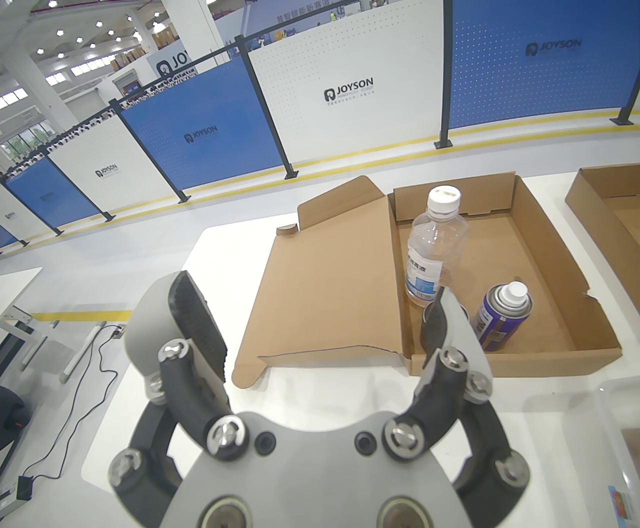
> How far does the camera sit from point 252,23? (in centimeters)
209.0
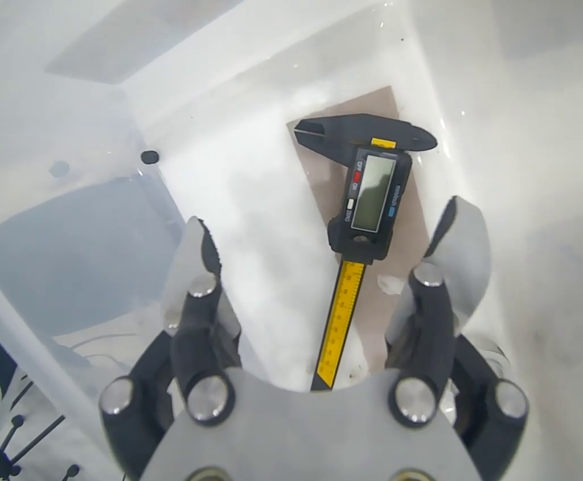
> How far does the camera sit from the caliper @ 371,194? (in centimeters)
13.5
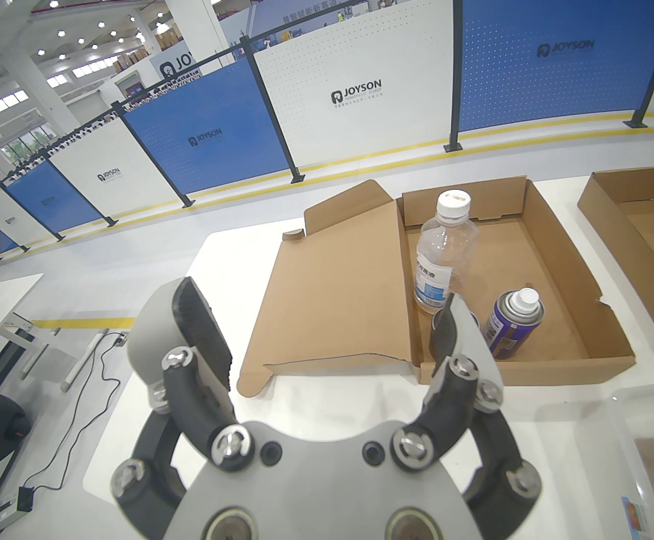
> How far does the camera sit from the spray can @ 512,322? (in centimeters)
23.7
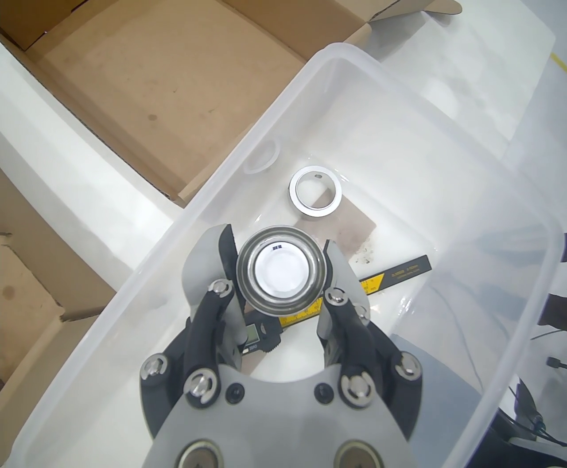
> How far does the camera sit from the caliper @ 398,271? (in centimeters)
19.8
